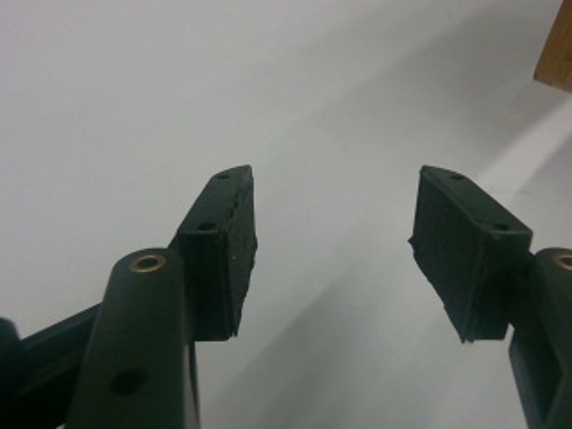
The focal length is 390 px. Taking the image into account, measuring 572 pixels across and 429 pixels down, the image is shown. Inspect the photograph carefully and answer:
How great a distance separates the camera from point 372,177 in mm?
180

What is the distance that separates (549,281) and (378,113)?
15.7 centimetres

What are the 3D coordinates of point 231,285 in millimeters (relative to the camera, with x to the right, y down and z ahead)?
(-11, 15, 82)

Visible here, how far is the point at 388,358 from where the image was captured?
0.131 m

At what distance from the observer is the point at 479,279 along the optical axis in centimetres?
7.7

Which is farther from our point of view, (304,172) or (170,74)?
(170,74)

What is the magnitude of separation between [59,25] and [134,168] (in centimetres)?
14.1

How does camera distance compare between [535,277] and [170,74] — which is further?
[170,74]

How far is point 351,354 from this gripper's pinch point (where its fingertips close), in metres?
0.059

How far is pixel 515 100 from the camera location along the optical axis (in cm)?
21.8

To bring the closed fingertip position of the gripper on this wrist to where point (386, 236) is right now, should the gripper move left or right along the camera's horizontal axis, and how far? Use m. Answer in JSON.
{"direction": "right", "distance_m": 0.031}

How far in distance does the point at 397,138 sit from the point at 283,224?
8.0 cm

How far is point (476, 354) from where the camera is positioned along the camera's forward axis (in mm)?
131

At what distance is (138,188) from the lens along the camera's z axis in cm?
17.3

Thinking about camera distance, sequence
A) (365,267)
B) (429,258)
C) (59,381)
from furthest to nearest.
(365,267) > (429,258) > (59,381)

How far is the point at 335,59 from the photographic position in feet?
0.773

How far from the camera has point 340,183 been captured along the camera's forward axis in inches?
7.00

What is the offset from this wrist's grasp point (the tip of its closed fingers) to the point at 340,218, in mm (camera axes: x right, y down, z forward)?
(12, 6, 58)

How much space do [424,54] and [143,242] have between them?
20.3 centimetres

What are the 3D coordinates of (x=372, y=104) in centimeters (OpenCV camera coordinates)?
(4.8, -6.1, 21.2)

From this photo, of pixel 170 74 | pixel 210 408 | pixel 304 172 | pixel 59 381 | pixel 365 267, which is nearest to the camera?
pixel 59 381

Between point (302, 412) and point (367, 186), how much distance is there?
9.9cm

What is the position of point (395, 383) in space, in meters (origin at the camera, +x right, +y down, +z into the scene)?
(0.036, 0.056, 0.125)

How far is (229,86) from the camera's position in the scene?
0.216 meters

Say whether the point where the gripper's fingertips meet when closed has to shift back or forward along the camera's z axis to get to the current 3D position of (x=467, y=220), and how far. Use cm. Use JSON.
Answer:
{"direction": "back", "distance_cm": 2.7}

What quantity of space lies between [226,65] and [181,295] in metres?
0.191

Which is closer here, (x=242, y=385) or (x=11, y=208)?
(x=242, y=385)
